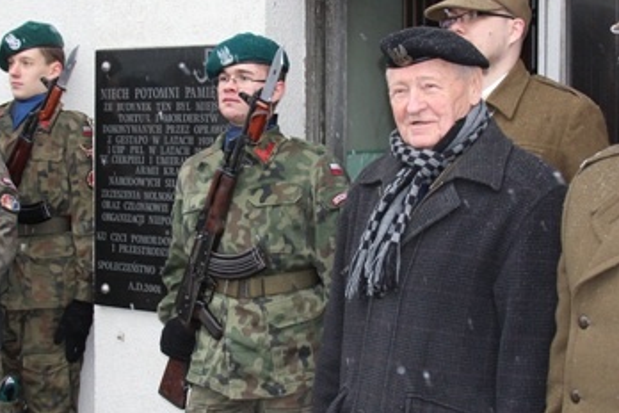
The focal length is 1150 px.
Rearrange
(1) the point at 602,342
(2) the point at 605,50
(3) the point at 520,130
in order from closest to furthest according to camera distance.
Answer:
(1) the point at 602,342, (3) the point at 520,130, (2) the point at 605,50

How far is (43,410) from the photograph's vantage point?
16.1 feet

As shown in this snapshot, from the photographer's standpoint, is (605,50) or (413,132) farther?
(605,50)

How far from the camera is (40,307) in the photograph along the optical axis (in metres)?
4.84

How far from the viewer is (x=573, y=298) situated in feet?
8.47

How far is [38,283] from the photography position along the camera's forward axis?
484 cm

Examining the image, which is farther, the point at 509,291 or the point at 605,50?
the point at 605,50

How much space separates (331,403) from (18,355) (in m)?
2.29

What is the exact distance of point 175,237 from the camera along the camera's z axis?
4.04 meters

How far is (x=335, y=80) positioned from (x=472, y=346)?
2.17 meters

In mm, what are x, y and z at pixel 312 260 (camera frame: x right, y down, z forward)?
(8, 179, 3829)

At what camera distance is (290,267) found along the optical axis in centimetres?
383

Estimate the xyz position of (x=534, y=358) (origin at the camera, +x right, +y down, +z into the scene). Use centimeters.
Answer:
(52, 35, 269)

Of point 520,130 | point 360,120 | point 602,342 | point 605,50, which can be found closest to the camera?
point 602,342

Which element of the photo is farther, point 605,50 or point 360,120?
point 360,120

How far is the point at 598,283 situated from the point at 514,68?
43.7 inches

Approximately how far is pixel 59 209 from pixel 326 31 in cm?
138

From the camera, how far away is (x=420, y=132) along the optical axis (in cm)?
286

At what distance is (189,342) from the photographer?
386cm

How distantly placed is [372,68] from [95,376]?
180 centimetres

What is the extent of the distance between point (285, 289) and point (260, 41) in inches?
32.8

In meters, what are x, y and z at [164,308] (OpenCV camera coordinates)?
(-0.51, 0.36, 4.04)

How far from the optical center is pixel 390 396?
9.14 feet
